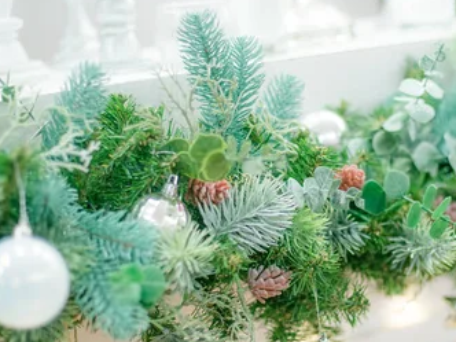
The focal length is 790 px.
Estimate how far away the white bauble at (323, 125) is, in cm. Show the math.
Opposite edges: (309, 113), (338, 144)
Physical size: about 4.5 cm
Size in the image = sqrt((338 - 309)^2 + (144 - 113)^2) = 42 px
Depth = focal length * physical size / size in the image = 790 * 4.5 / 42 = 84.6 cm
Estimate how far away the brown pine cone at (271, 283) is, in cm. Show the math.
Opposite edges: (247, 282), (290, 282)
Physical size: about 3.5 cm
Size in the image = 290 - 247 = 43 px
Depth = focal length * physical size / size in the image = 790 * 3.5 / 43 = 64.3 cm
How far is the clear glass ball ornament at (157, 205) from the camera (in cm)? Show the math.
Opposite edges: (170, 174), (170, 229)
Physical size: about 4.1 cm
Size in the image = 229 - 174 = 55 px
Depth = focal length * physical size / size in the image = 790 * 4.1 / 55 = 58.9 cm
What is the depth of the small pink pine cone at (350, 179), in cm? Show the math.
Opposite edges: (336, 175), (365, 175)
Physical size: about 2.6 cm
Size in the image = 365 - 336 = 29 px
Depth = focal length * physical size / size in the image = 790 * 2.6 / 29 = 70.8 cm
